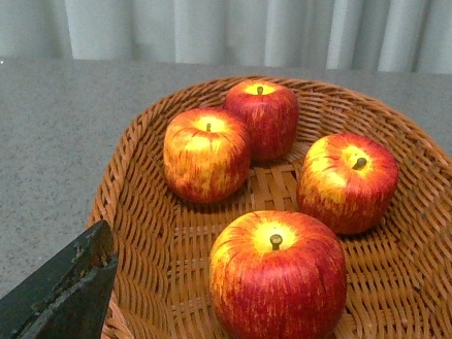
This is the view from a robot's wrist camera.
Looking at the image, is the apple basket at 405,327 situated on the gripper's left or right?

right

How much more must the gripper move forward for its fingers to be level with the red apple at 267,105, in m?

0.232 metres

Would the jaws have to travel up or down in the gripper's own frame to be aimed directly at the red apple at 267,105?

down

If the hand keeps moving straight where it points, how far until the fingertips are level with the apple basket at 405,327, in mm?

73 millimetres

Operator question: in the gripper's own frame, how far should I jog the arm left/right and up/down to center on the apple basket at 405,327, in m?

0.086 metres to the right, 0.143 metres down

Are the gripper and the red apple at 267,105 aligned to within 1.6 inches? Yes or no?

no

